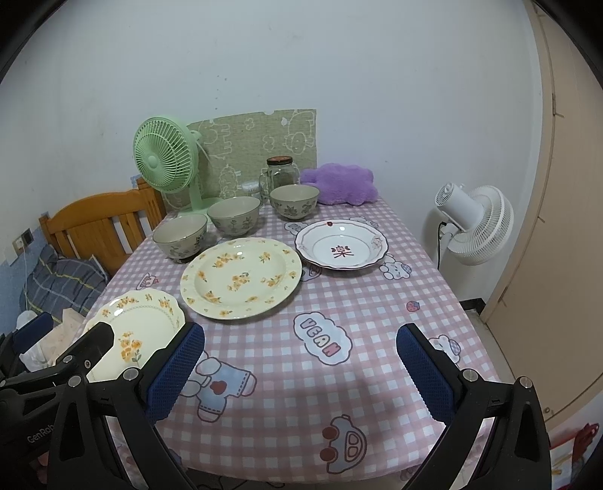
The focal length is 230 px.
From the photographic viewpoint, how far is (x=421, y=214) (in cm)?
79.3

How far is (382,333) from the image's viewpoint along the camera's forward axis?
30.0 cm

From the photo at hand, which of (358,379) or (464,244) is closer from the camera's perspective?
(358,379)

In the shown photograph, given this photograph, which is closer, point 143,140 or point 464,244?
point 143,140

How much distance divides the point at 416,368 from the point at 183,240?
0.426 m

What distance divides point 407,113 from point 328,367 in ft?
2.464

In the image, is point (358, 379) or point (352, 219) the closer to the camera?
point (358, 379)

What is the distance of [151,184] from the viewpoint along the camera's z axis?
518mm

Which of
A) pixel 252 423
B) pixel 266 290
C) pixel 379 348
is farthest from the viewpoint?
pixel 266 290

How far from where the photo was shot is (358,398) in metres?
0.224

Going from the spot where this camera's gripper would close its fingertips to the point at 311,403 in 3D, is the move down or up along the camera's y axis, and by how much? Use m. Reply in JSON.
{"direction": "down", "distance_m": 0.126}

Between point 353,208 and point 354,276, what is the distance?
302 mm

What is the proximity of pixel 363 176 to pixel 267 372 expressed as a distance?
0.585 meters

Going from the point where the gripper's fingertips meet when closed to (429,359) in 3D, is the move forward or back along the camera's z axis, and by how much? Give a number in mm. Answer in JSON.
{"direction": "back", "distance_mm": 54}

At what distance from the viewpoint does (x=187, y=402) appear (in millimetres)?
219

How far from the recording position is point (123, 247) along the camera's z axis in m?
0.834

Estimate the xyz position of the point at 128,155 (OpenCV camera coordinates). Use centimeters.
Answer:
(-62.6, -37.9, 61.7)

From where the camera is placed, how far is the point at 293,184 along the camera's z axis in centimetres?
65.1

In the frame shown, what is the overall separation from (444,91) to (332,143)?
0.470 metres

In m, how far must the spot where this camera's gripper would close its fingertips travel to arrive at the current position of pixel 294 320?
0.206

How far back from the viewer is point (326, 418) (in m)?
0.207

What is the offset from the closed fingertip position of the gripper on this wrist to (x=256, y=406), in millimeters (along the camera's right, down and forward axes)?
(-50, 131, 93)

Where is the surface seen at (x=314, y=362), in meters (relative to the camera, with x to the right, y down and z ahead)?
(0.019, 0.130, 0.271)

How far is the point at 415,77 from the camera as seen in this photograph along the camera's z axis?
507 millimetres

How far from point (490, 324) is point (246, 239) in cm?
143.4

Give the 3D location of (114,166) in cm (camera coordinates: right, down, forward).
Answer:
(-71.6, -35.7, 62.9)

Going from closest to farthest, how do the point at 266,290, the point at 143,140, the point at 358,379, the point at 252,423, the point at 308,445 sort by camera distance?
the point at 308,445 < the point at 252,423 < the point at 358,379 < the point at 266,290 < the point at 143,140
